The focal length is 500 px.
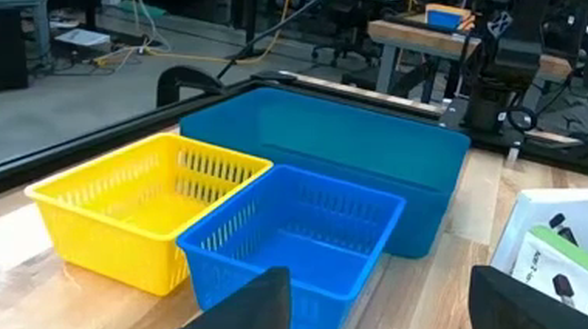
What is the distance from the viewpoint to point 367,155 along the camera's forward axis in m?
0.585

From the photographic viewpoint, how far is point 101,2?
175.09 inches

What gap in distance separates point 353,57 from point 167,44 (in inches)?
64.94

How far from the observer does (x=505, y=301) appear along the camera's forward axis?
83mm

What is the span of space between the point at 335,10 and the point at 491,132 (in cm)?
383.7

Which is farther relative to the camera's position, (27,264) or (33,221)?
(33,221)

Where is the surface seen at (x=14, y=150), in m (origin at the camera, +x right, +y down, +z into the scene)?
(-1.279, -0.058, 2.433)

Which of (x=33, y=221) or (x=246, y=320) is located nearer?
(x=246, y=320)

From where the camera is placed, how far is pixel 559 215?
31.2cm

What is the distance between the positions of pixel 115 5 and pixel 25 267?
15.243ft

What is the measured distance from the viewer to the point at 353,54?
4669mm

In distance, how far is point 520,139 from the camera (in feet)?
2.293

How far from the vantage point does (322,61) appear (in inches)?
184.69

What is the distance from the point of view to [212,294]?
0.308m

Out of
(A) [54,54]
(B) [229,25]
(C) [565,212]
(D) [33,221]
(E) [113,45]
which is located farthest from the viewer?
(B) [229,25]

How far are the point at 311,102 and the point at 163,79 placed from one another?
10.73 inches

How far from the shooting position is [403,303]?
357 mm

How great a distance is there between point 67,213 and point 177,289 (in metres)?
0.085

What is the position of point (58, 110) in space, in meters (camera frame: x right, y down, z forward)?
(-1.324, -0.299, 2.984)

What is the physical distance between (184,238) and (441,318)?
188 millimetres

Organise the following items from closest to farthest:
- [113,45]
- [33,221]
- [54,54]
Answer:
[33,221]
[54,54]
[113,45]

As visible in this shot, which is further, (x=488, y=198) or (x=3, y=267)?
(x=488, y=198)

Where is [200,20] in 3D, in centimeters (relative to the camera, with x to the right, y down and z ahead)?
(-82.4, -128.2, 469.8)
